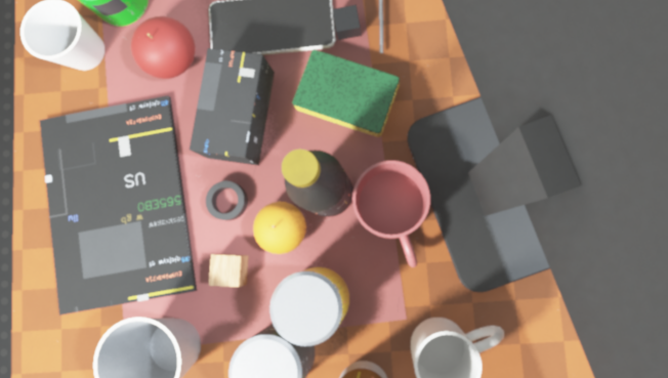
In camera coordinates, the book at [117, 206] has a depth of 0.71 meters.
The estimated depth of the bottle at [317, 182] from the camera is 0.49 meters.
The vector from the cup at [58, 34] to the bottle at [317, 182] has a length of 0.45 meters.
In the comparison between the point at [278, 371] and the point at [4, 7], the closer to the camera is the point at [278, 371].
The distance between the lens and the point at [78, 286] is 0.71 meters.
The image puts the point at [489, 123] at a depth of 0.68 meters.
